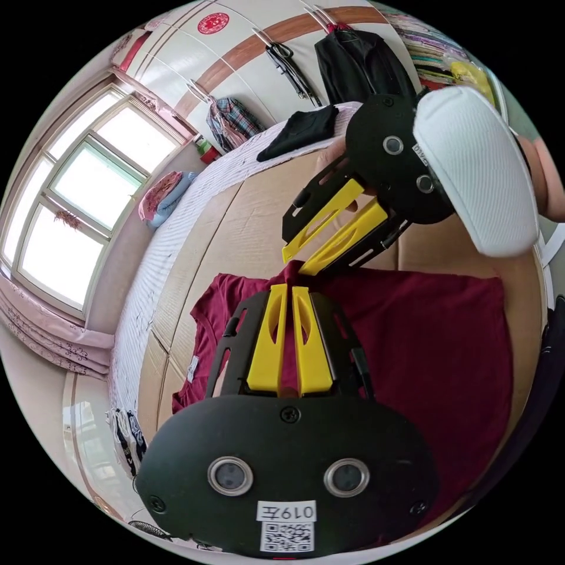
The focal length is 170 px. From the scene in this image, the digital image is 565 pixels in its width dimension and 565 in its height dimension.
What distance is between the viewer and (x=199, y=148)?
217.2 centimetres

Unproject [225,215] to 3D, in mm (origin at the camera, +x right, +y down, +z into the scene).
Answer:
(-254, -301, 645)

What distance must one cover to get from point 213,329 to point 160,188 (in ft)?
7.445

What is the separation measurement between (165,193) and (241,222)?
1938 millimetres

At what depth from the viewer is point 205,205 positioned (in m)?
0.979

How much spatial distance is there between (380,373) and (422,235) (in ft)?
0.759

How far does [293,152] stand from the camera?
618 millimetres

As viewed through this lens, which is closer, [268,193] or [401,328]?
[401,328]

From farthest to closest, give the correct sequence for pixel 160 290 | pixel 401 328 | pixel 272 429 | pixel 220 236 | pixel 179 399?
pixel 160 290
pixel 220 236
pixel 179 399
pixel 401 328
pixel 272 429

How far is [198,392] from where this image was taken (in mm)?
349

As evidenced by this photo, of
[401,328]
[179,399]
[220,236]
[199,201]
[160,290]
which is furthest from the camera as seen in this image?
[199,201]

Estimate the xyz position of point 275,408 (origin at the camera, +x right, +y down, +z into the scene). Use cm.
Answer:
(-0.3, 4.2, 4.9)

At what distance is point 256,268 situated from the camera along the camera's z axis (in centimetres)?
40.3

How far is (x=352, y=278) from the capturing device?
0.835 ft

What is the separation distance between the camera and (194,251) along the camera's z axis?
2.238ft

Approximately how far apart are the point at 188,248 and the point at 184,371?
59.0cm

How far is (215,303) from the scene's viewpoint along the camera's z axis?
0.432 meters

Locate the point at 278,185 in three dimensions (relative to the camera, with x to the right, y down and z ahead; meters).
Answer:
(-0.025, -0.351, 0.514)

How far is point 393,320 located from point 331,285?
11.3 cm

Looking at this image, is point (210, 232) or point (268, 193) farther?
point (210, 232)

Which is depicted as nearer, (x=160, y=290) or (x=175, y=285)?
(x=175, y=285)

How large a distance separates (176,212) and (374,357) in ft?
6.607

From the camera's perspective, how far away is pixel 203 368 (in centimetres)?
36.7
